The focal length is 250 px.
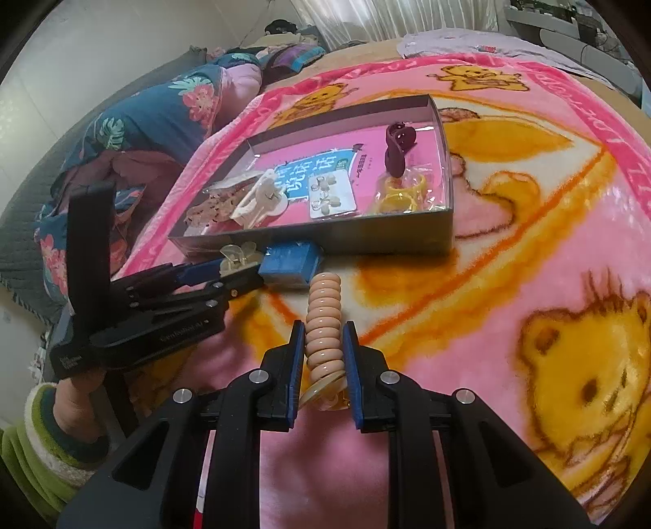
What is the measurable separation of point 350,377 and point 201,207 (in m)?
0.26

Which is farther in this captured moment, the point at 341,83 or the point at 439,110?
the point at 341,83

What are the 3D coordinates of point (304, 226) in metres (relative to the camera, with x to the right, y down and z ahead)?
(-0.013, -0.028, 0.169)

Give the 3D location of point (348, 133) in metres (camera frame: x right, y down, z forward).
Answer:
(0.035, -0.187, 0.312)

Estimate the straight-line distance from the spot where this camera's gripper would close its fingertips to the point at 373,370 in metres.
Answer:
0.05

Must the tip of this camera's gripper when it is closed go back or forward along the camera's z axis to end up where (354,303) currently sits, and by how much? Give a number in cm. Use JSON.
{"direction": "forward", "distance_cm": 3.2}

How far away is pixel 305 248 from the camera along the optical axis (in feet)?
0.59

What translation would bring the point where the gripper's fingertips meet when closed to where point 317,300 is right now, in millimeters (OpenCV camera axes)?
(-4, -19, -2)

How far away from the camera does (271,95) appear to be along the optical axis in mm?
605

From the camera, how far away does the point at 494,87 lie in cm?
27.2

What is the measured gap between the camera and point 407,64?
437 millimetres

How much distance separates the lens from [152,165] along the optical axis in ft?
1.67

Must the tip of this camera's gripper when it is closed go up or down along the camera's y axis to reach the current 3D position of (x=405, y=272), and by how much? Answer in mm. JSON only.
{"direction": "up", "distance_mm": 33}

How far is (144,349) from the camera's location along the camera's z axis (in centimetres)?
10.2

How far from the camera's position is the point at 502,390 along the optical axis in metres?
0.09

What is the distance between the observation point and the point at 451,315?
0.13 m

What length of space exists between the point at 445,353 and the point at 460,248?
0.247 feet

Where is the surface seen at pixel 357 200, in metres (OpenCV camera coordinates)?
(0.031, -0.061, 0.219)

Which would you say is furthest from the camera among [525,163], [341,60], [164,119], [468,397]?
[341,60]

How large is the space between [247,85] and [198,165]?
19.32 inches

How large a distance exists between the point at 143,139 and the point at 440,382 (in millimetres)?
680

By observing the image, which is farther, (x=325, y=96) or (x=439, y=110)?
(x=325, y=96)

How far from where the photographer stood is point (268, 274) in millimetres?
181

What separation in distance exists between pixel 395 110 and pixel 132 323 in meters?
0.35

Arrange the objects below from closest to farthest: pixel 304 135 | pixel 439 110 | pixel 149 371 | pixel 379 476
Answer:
pixel 379 476
pixel 149 371
pixel 439 110
pixel 304 135

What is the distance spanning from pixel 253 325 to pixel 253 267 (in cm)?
4.6

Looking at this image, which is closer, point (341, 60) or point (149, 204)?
point (149, 204)
